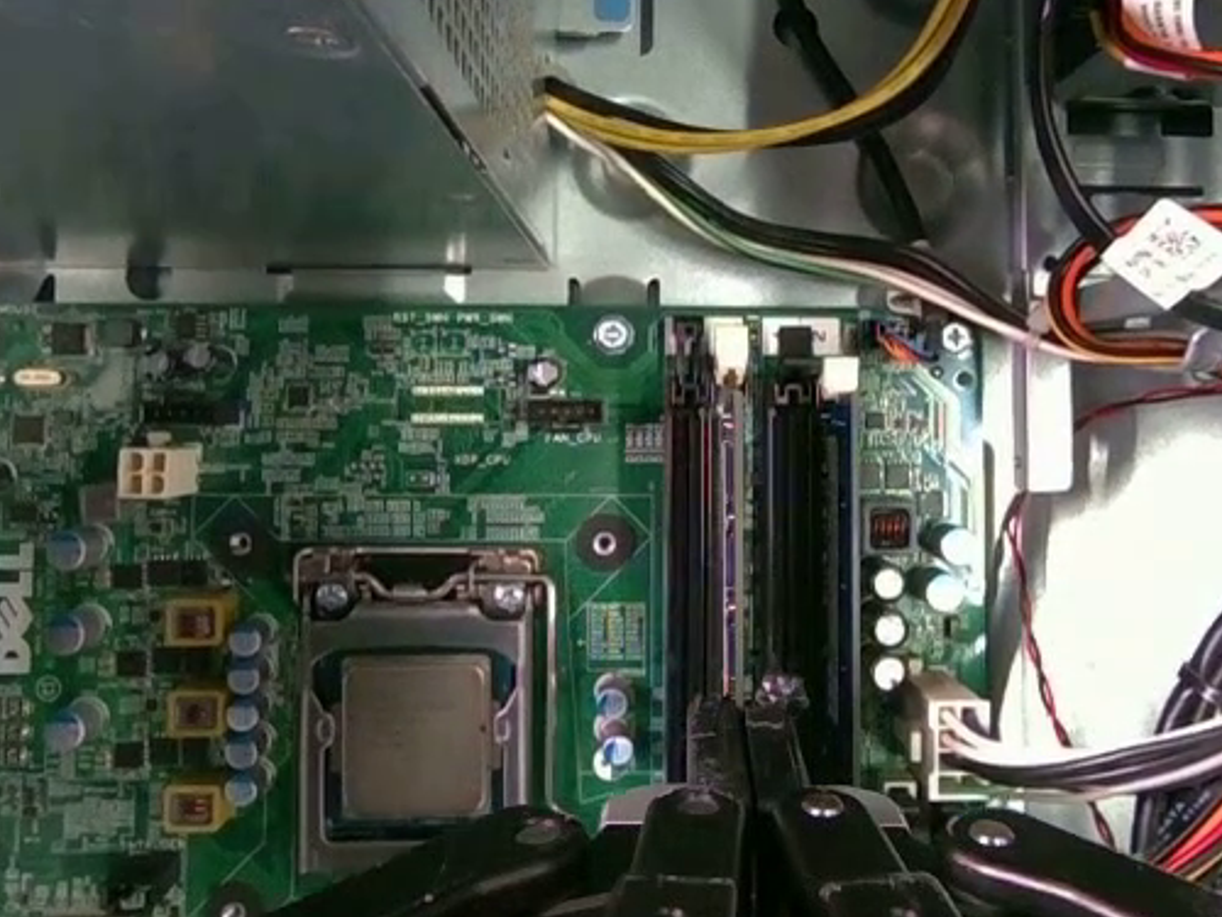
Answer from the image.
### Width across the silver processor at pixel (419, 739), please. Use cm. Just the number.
3

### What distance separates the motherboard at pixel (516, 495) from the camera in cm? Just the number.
20

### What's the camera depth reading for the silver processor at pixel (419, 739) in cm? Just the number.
19

